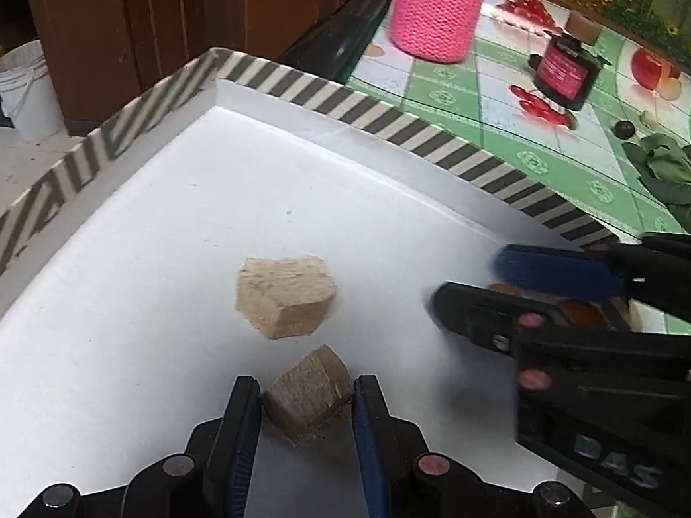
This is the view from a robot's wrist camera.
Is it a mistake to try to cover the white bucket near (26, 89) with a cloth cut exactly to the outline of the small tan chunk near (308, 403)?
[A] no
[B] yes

[B] yes

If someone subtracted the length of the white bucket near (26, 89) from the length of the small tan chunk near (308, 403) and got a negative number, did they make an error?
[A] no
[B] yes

[A] no

